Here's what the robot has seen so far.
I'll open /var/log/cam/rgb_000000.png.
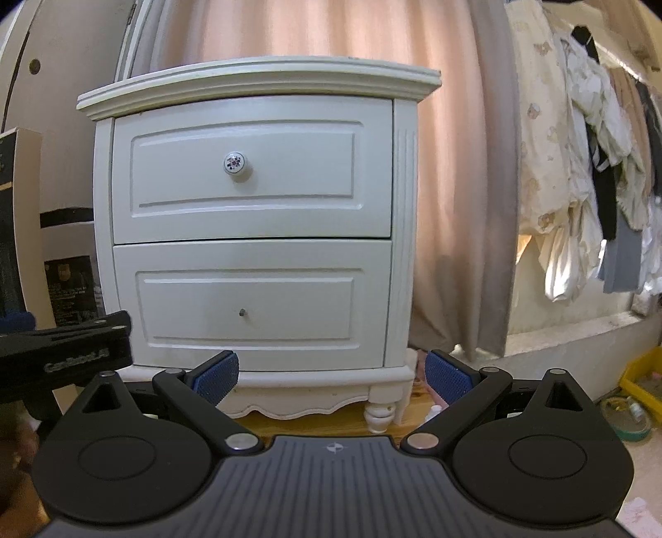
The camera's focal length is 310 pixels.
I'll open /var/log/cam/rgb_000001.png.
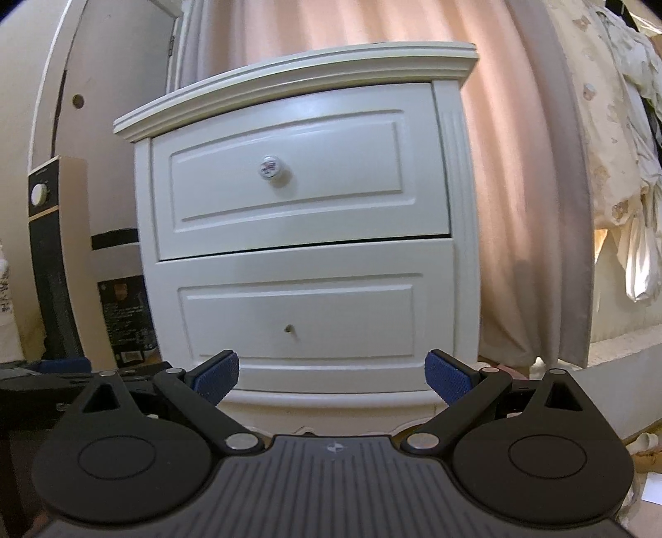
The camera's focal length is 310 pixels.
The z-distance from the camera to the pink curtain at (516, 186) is 75 cm.
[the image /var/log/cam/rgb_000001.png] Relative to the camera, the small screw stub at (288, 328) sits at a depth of 38 cm.
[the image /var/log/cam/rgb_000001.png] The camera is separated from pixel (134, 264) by 55 cm.
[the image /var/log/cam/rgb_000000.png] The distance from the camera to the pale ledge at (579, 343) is 108 cm.
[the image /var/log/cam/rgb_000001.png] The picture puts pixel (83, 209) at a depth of 41 cm.
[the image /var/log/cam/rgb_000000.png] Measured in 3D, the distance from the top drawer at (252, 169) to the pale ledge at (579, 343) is 151 cm.
